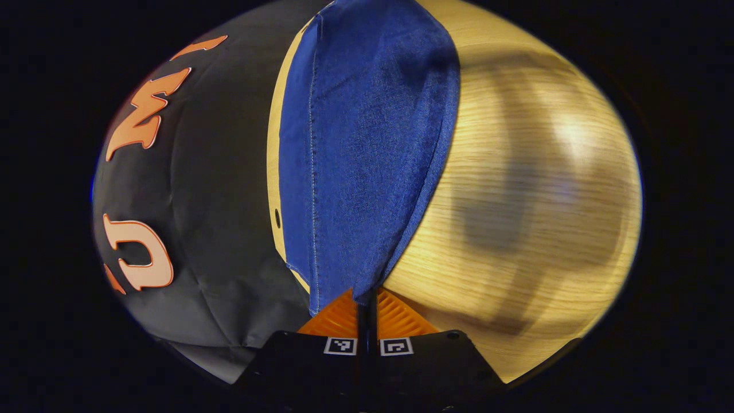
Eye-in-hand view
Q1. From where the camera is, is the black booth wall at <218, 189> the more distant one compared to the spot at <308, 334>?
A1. yes

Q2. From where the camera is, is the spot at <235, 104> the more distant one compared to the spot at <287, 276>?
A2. no

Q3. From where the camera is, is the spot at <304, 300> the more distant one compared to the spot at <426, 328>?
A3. yes

